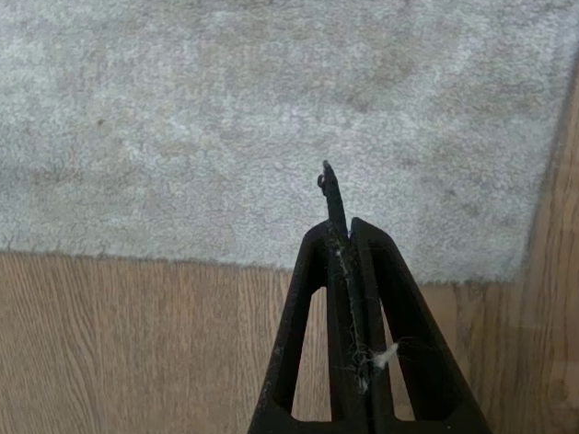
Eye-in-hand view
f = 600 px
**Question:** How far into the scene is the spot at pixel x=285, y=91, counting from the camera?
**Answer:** Depth: 43.9 centimetres.

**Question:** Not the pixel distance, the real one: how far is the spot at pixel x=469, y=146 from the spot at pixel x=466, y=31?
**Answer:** My estimate is 8.0 centimetres.

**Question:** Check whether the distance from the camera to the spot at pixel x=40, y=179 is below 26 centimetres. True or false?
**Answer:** False

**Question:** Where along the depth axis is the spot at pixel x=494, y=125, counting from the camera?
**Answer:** Its depth is about 43.8 centimetres.

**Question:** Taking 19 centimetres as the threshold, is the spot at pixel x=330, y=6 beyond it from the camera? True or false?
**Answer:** True

